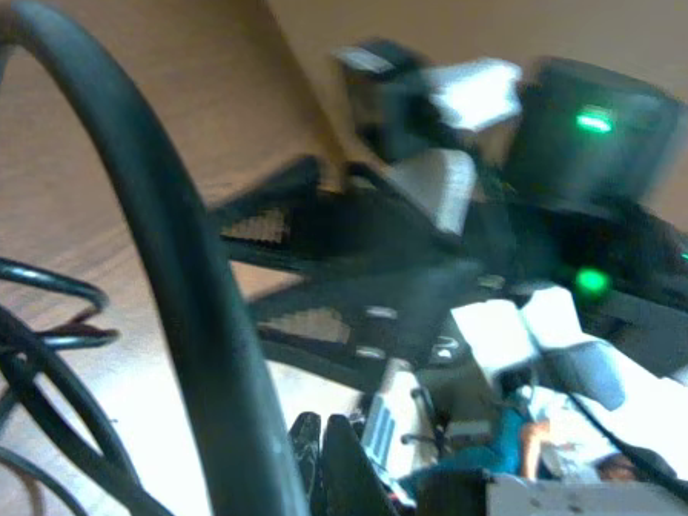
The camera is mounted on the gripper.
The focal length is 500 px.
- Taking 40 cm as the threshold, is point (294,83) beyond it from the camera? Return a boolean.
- True
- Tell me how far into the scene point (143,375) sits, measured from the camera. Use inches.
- 14.4 in.
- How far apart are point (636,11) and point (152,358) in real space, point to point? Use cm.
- 72.4 cm.
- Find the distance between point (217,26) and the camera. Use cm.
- 64.9 cm.
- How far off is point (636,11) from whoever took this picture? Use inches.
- 26.1 in.
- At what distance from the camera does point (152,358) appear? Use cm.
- 37.7 cm.
